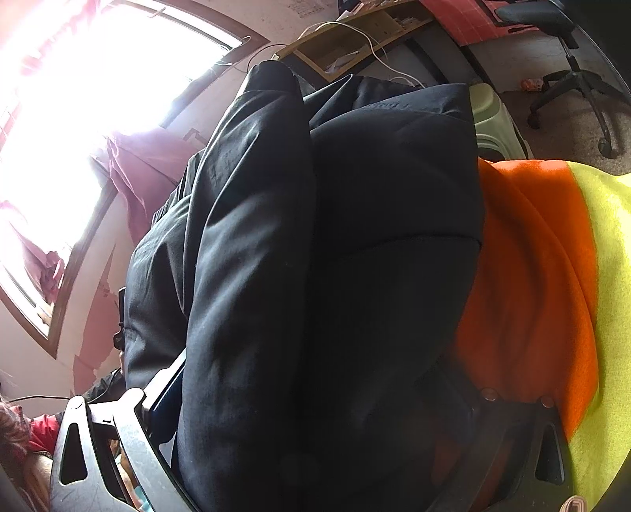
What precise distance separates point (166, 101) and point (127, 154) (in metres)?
0.366

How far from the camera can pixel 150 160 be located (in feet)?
2.007

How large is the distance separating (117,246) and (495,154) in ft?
4.056

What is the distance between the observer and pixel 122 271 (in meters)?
0.738

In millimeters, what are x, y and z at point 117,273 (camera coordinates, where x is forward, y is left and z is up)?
(730, 760, 4)

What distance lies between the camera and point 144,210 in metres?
0.689

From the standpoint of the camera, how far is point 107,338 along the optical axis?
70.6cm

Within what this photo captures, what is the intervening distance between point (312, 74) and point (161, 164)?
544mm

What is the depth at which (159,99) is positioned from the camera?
69.5cm

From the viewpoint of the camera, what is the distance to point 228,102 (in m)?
0.719

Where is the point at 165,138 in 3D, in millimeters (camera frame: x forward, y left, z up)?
(632, 507, 472)

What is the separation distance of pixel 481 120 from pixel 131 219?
1.103 meters

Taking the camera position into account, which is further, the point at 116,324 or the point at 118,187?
the point at 116,324

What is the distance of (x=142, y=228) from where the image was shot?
2.334ft

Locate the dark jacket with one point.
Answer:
[387, 106]

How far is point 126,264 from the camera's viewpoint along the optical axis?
73.7 centimetres
